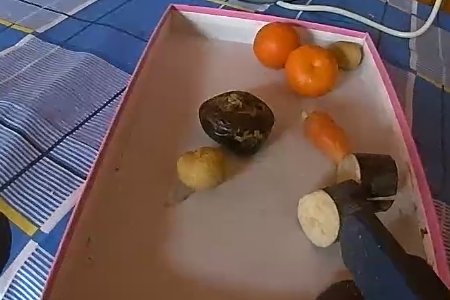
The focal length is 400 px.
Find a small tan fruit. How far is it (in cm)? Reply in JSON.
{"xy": [201, 167], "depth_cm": 21.4}
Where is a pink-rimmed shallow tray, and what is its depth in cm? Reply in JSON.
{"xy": [190, 295], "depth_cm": 17.6}
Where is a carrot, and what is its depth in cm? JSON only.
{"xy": [323, 132], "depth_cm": 24.8}
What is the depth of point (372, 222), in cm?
9.4
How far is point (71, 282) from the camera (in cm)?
16.7
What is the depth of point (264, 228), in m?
0.208
